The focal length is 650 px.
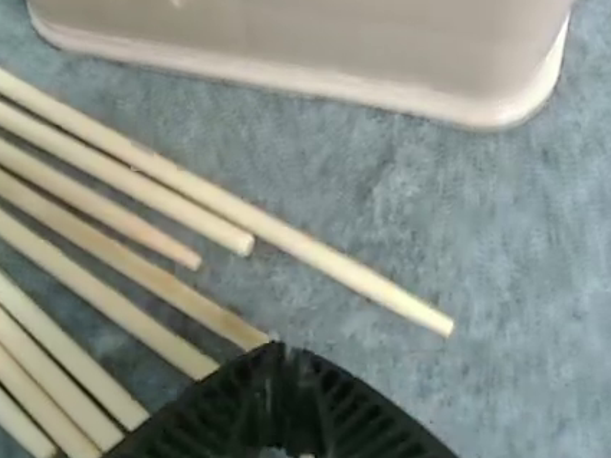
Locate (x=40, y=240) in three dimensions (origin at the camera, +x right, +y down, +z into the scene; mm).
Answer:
(-65, 3, 162)

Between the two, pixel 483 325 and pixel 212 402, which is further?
pixel 483 325

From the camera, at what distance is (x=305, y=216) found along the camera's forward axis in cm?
15.9

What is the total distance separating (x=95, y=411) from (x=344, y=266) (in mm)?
65

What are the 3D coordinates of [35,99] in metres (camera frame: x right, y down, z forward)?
(-0.070, -0.034, 0.173)

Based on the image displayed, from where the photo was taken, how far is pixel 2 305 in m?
0.159

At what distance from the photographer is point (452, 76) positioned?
14.7 cm

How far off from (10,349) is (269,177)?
0.238ft

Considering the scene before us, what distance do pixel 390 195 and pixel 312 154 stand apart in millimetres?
22

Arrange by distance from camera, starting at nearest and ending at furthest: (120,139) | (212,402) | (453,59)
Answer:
(212,402), (453,59), (120,139)

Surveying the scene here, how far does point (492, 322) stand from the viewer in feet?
0.478

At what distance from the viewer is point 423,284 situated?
15.0cm

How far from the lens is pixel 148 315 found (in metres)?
0.154

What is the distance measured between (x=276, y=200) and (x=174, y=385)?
0.050 meters

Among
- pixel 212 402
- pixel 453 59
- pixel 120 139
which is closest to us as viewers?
pixel 212 402

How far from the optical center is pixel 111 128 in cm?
17.2

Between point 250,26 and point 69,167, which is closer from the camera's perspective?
point 250,26

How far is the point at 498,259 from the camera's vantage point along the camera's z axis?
0.150 metres

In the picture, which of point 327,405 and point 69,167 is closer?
point 327,405

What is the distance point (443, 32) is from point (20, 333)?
117mm

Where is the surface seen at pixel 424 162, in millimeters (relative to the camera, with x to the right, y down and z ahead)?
(29, -16, 159)

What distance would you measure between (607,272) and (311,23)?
0.285ft

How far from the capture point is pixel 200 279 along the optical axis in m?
0.157
